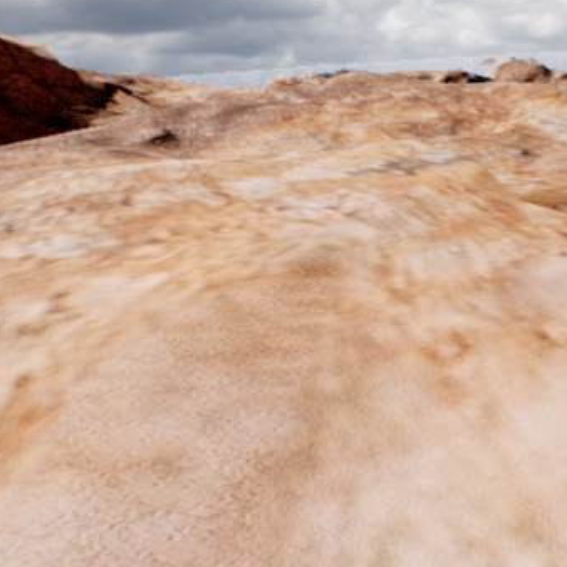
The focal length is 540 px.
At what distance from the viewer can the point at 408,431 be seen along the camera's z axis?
2.61m

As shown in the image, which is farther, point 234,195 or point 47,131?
point 47,131

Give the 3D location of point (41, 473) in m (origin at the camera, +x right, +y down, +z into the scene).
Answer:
(-1.00, 0.79, 2.50)

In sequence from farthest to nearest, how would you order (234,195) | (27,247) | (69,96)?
(69,96) > (234,195) > (27,247)

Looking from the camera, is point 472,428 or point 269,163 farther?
point 269,163

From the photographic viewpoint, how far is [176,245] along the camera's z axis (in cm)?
499

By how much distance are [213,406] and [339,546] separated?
100 centimetres

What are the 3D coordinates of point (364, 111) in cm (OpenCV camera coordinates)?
(299, -624, 1859)

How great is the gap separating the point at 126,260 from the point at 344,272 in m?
1.87

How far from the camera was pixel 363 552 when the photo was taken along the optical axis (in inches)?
82.7

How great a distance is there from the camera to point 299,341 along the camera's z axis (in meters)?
3.41

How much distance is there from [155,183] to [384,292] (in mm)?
4171

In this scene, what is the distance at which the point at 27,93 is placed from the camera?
28.3 meters

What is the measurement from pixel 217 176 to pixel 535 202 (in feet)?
16.9

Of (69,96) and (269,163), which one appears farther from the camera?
(69,96)

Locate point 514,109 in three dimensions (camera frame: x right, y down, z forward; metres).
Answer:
(9.25, -6.96, 19.97)

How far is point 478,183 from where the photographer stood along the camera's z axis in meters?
5.96

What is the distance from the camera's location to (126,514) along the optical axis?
7.64 feet

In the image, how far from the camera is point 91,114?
31805 millimetres

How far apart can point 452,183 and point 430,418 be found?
3980 mm

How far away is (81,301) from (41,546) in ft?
6.73

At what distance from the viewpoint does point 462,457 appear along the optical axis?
2.43 meters

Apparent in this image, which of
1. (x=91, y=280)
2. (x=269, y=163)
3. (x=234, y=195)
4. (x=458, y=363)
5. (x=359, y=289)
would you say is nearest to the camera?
(x=458, y=363)
